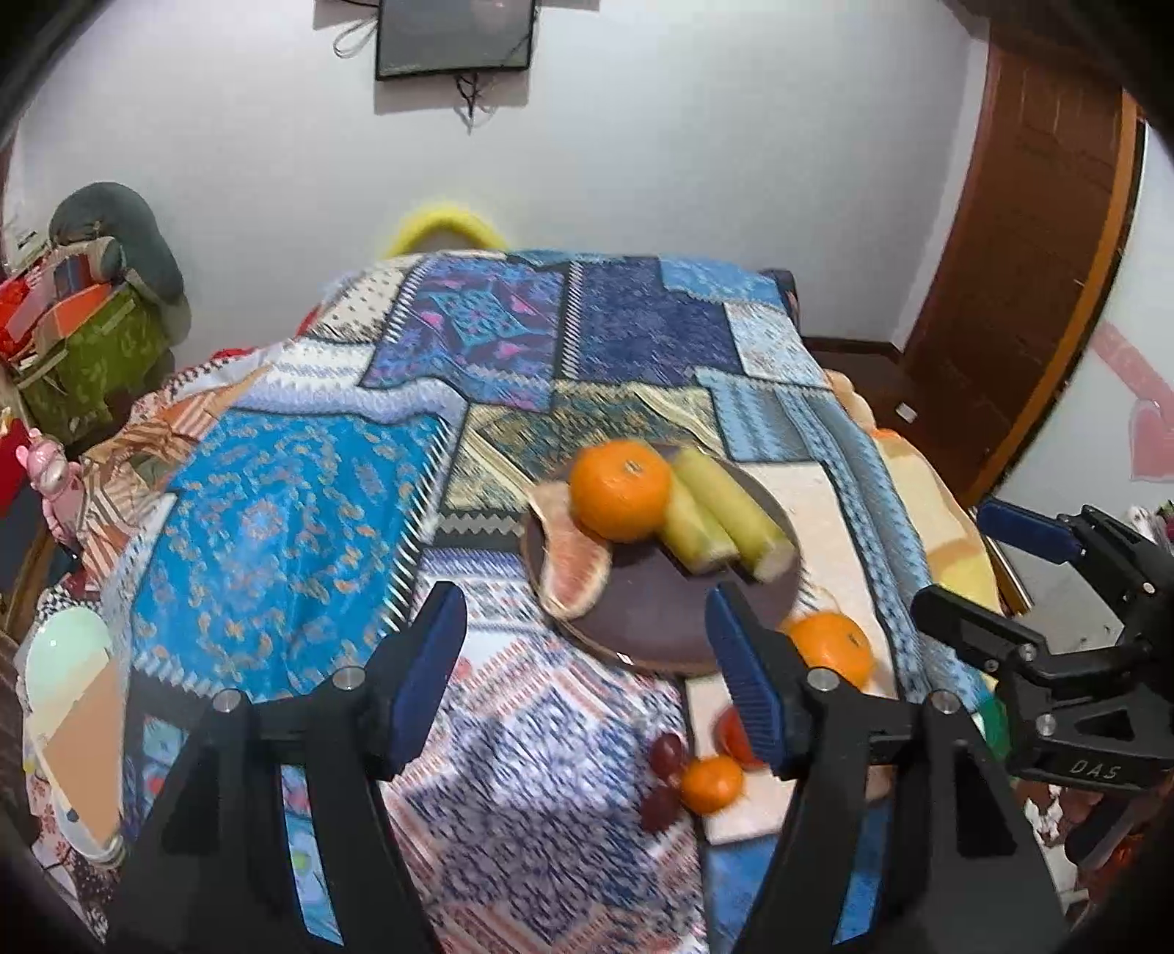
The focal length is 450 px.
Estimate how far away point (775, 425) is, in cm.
42.6
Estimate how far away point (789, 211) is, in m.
1.278
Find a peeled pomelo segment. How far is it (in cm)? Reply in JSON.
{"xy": [577, 564], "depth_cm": 26.2}
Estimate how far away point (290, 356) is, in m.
0.383
